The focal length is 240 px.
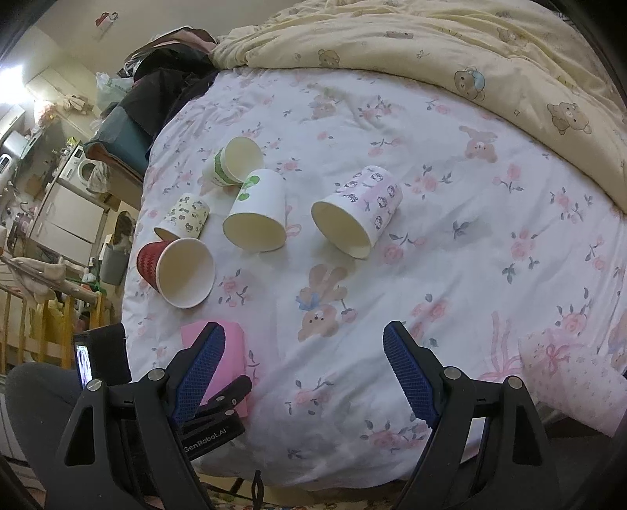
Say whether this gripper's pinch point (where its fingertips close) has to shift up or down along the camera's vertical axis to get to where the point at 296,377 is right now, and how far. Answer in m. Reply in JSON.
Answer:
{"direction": "down", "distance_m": 0.073}

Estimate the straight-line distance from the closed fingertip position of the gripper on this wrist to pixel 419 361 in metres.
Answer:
0.066

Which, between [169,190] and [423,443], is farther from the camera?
[169,190]

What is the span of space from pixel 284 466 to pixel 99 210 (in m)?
3.078

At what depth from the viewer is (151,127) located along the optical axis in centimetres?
56.1

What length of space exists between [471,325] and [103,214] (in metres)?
3.150

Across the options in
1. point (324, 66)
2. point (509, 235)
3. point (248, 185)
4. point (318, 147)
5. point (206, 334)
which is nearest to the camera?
point (206, 334)

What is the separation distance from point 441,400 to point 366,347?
0.449ft

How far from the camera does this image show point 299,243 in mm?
274

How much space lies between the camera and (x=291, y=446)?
0.593 ft

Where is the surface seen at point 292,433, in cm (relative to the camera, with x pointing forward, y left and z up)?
(18.3, 1.0, -16.1)

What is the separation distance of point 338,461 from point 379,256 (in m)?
0.205

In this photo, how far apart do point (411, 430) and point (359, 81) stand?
48.8 cm

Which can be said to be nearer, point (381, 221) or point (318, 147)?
point (381, 221)

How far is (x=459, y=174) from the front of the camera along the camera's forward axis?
0.213 m

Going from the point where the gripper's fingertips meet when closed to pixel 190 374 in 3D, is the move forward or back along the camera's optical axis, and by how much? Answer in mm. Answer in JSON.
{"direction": "back", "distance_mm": 53}

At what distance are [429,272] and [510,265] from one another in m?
0.084

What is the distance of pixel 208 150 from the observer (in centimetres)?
44.2

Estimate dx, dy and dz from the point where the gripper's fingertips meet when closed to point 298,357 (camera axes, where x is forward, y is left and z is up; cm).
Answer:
(8.8, 0.6, -5.5)

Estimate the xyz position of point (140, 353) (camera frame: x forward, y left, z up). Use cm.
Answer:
(30.0, 26.1, -14.7)

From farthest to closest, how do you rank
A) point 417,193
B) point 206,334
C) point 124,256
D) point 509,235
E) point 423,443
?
1. point 124,256
2. point 417,193
3. point 509,235
4. point 423,443
5. point 206,334

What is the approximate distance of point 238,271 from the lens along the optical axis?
0.295m

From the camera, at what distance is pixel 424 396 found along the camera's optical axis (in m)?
0.067

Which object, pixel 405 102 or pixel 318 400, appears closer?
pixel 318 400

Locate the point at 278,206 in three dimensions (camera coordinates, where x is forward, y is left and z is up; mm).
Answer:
(255, 27, 58)

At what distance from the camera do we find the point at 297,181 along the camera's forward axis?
313 millimetres

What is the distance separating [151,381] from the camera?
6.7 centimetres
